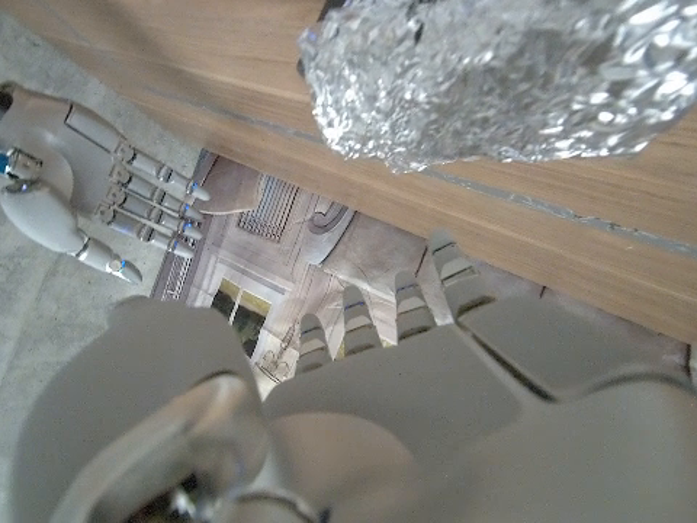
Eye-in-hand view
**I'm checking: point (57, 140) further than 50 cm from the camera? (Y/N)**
N

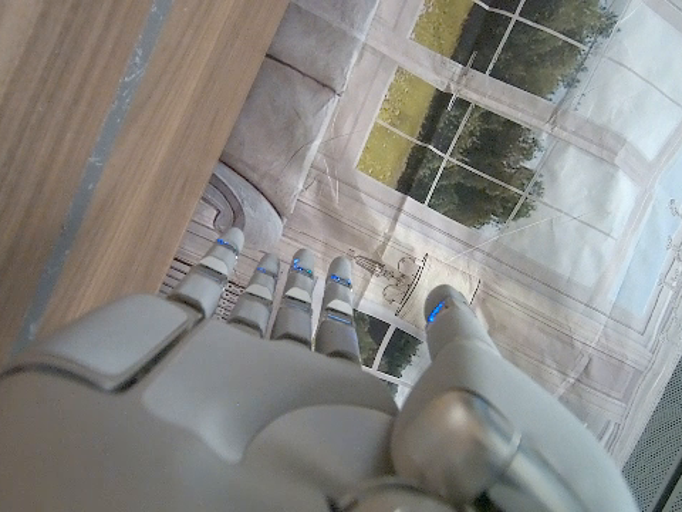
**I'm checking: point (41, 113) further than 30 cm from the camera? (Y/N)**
N

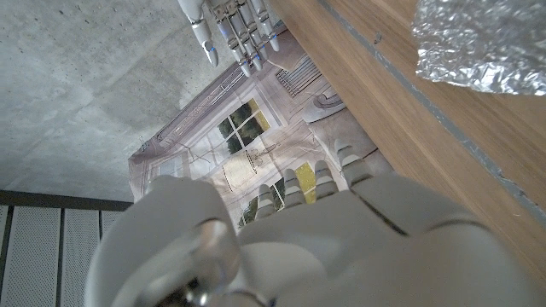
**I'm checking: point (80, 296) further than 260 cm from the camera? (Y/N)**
N

